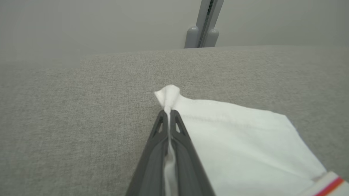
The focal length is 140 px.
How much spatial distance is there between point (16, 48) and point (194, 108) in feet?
2.00

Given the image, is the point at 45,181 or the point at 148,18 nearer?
the point at 45,181

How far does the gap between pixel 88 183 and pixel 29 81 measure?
0.412ft

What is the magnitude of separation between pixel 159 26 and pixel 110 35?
161 mm

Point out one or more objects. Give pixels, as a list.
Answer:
- white sleeve (172, 97)
- garment (241, 144)

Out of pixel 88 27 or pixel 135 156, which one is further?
pixel 88 27

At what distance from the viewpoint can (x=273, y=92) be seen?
0.16 m

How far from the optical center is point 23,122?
0.347 ft

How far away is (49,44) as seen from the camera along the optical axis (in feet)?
1.41

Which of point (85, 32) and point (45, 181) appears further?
point (85, 32)

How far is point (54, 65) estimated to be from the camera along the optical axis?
6.06 inches

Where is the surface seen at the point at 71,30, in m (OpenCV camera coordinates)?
(-0.307, -0.202, 0.413)

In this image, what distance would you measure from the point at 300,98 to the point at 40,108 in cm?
26.5

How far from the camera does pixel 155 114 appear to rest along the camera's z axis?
0.404ft

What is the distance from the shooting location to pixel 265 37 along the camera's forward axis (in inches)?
22.33

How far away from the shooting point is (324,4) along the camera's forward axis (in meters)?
0.48

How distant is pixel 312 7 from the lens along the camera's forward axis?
0.49m

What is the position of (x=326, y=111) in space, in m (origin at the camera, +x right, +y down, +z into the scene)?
(0.169, 0.015, 0.151)
